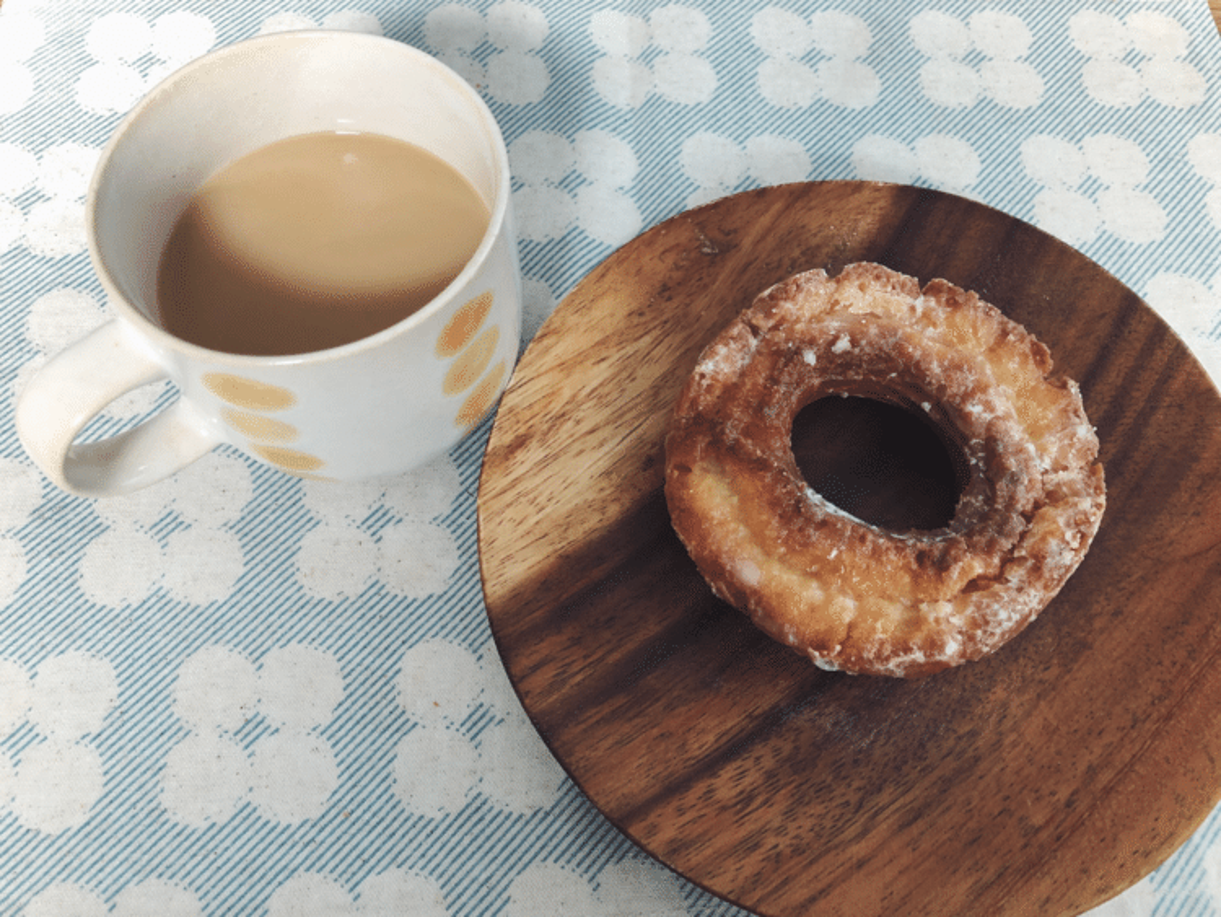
Is the point at x=329, y=579 set back farther from the camera than the glazed doughnut at x=849, y=554? Answer: yep
Could you tell me how far apart the mug rim at x=339, y=349 and the mug handle at x=87, y=399 really are, in metres? Answer: 0.053 meters
is the camera less than 0.4 meters away from the mug handle at x=87, y=399 Answer: yep
In this photo, does the mug rim at x=339, y=349 lie less than 0.5 meters from the point the shot was taken from? Answer: yep
